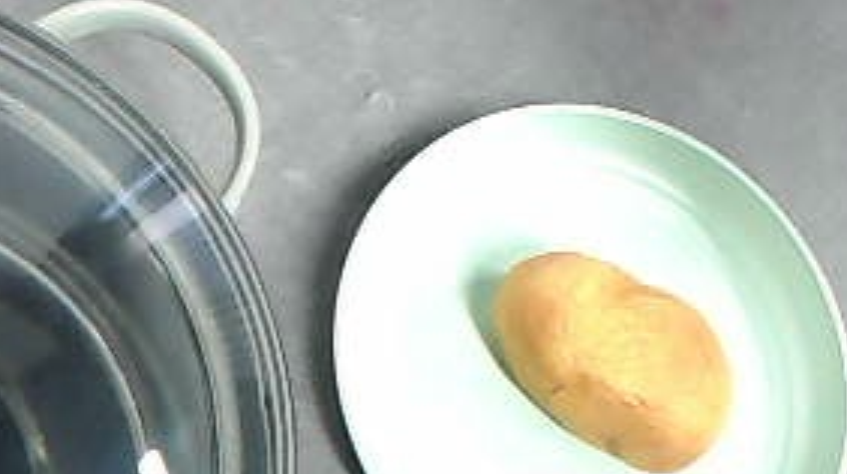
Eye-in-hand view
Need the orange-brown potato's length. In centimetres, please. It measures roughly 9.3 centimetres.
The orange-brown potato width (centimetres)? 5.7 centimetres
